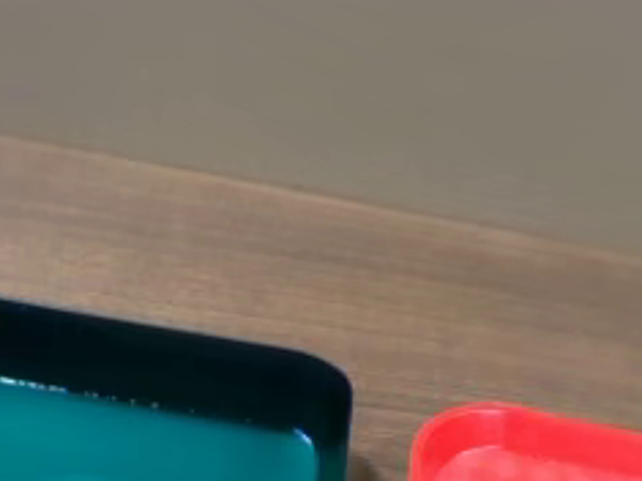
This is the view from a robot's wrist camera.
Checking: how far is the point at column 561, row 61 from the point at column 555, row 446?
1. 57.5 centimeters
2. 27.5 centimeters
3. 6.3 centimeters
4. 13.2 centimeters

2

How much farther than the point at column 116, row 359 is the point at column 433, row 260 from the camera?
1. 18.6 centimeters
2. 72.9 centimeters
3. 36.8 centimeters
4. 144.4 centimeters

1

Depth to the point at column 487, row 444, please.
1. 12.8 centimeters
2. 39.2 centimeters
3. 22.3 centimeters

2

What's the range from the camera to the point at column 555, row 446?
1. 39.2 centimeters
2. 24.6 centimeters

1

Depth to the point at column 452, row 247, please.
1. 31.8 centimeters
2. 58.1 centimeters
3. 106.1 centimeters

2

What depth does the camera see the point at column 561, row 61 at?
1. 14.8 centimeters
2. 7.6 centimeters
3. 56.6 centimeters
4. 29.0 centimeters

3

